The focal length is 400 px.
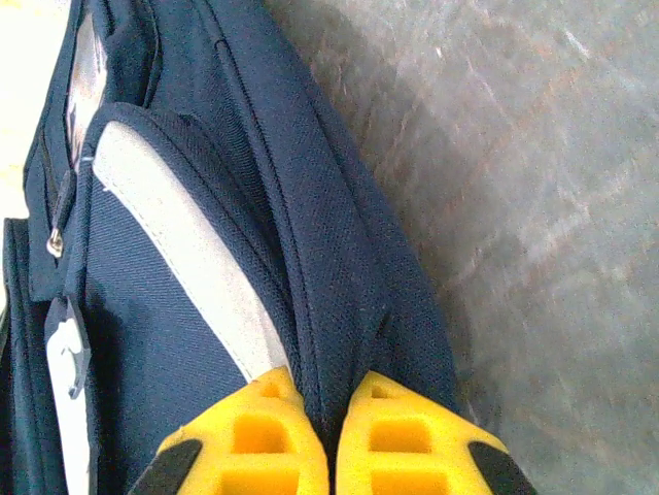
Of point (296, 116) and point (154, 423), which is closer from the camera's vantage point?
point (296, 116)

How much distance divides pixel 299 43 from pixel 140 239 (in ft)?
0.410

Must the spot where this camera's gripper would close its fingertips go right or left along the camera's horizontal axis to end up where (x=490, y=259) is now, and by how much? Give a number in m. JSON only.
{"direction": "right", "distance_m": 0.049}

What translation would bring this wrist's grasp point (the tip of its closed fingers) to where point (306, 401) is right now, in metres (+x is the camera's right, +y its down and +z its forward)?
(-0.006, -0.005, -0.016)

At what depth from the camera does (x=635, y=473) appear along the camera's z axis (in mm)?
100

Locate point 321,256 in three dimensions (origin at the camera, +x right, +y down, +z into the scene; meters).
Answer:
(-0.003, 0.003, 0.088)

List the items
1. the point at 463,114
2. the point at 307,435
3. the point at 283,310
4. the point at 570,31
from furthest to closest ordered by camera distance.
the point at 463,114
the point at 570,31
the point at 283,310
the point at 307,435

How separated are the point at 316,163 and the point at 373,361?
0.159 ft

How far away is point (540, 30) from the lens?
0.388ft

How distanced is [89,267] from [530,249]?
15.9 cm

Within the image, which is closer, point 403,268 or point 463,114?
point 403,268

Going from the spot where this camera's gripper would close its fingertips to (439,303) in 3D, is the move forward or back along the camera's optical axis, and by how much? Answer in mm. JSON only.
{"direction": "forward", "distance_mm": 45}

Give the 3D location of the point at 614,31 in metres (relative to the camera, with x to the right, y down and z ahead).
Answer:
(0.074, -0.056, 0.106)

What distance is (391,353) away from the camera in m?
0.100

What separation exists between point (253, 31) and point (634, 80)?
10.4cm

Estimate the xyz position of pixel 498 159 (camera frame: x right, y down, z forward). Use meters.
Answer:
(0.052, -0.027, 0.126)

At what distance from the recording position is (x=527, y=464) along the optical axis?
0.383ft

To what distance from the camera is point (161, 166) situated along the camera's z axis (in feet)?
0.339

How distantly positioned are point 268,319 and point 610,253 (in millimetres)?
90

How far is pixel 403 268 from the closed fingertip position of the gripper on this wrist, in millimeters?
38

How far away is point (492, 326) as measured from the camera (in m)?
0.125

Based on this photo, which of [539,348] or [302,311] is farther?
[539,348]

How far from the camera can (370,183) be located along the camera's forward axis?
0.380ft

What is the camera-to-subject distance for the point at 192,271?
106 mm

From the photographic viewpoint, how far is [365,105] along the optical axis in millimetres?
163

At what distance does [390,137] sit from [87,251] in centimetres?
12.4

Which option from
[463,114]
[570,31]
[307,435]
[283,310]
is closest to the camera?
[307,435]
